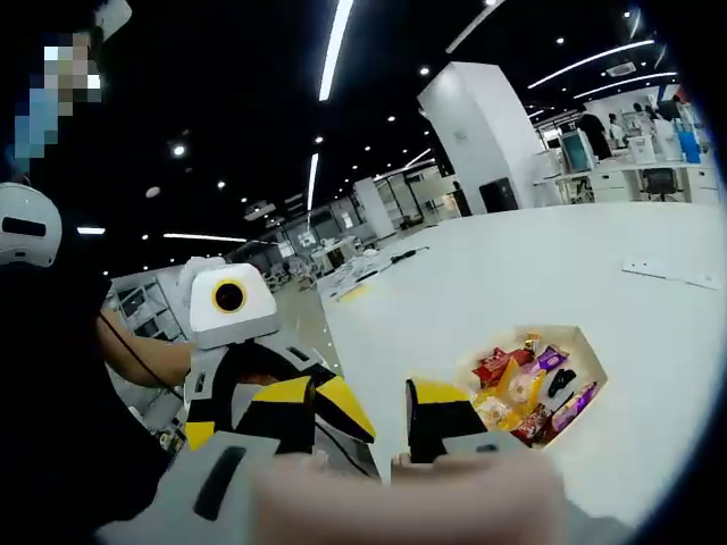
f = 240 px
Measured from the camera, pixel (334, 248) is 5.551 metres away.
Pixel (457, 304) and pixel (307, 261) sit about 5.627 metres from each other.
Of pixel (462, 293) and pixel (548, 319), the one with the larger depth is pixel (462, 293).
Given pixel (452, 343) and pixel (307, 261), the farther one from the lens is pixel (307, 261).
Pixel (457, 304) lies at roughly 0.527 metres from the camera.
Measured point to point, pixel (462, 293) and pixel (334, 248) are 5.107 metres apart.
